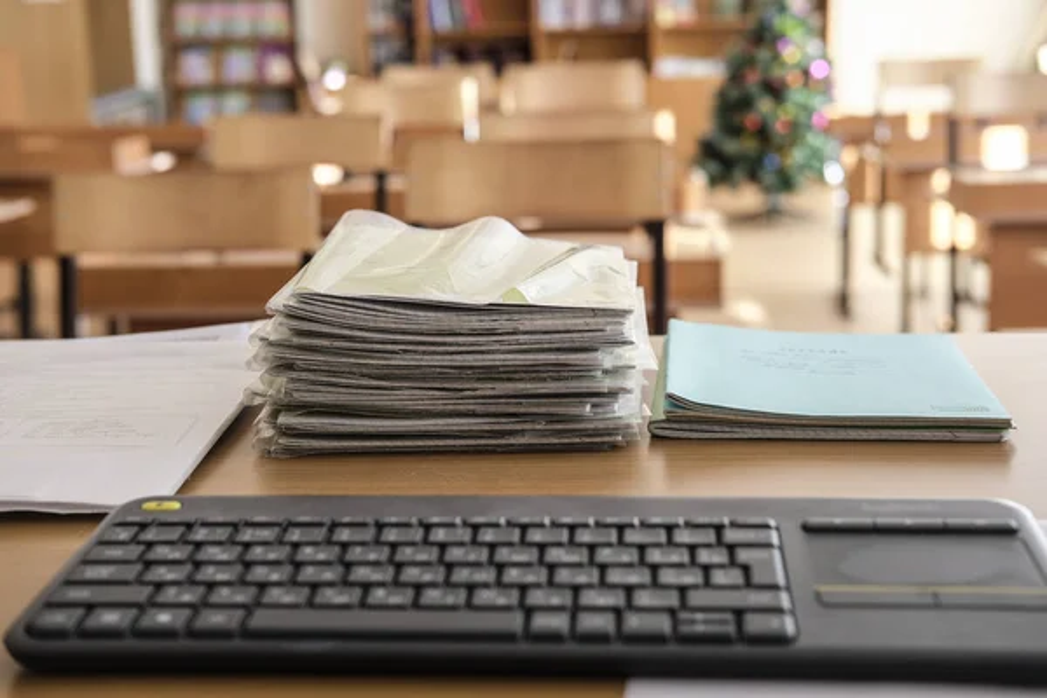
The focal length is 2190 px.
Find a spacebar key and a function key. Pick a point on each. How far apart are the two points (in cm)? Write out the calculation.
Spacebar key: at (384, 623), depth ≈ 94.2 cm
Function key: at (983, 526), depth ≈ 100.9 cm
Difference in the image plane ≈ 27.3 cm
Depth difference = 100.9 − 94.2 = 6.7 cm
Total distance = √(difference in the image plane² + depth difference²) = √(27.3² + 6.7²) = 28.1 cm
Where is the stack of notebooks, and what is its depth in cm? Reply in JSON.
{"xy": [452, 344], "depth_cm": 117.6}
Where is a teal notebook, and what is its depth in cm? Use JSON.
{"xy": [819, 386], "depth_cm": 125.4}
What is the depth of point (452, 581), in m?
0.97
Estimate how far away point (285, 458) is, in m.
1.19
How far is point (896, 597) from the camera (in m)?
0.95
